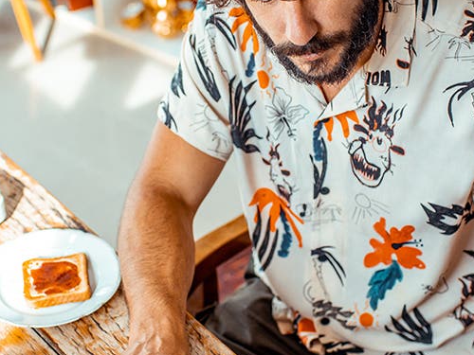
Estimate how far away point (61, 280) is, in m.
1.475
